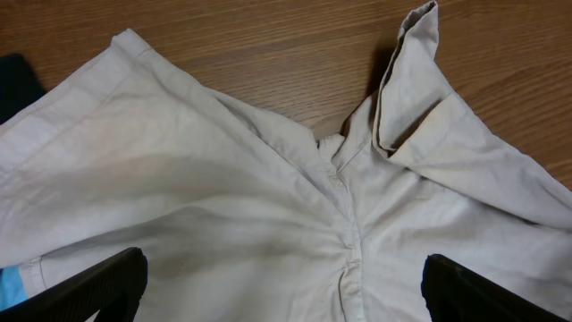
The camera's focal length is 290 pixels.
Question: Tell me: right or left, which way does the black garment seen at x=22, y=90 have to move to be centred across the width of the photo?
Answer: Right

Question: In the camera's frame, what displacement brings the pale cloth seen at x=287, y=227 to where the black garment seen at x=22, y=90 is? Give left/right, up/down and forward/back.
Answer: Left: 237 mm / up: 128 mm / back: 27 mm

